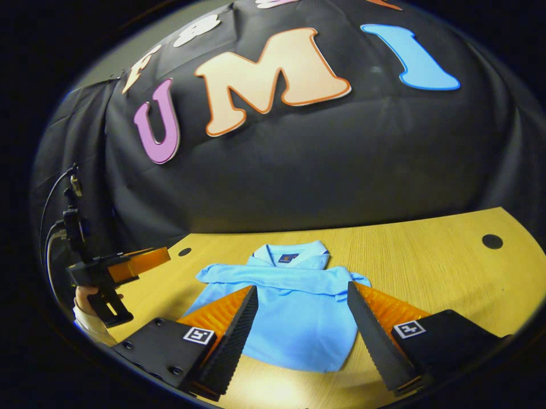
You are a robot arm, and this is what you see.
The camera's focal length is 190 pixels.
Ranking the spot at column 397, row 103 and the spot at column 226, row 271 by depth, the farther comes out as the spot at column 226, row 271.
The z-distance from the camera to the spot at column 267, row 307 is 25.4 centimetres.
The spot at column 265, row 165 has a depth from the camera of 42.4 centimetres.
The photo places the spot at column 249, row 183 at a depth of 46.7 centimetres.
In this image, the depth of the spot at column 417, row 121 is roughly 24.7 centimetres.
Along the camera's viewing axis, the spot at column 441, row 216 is 31.0 centimetres out.
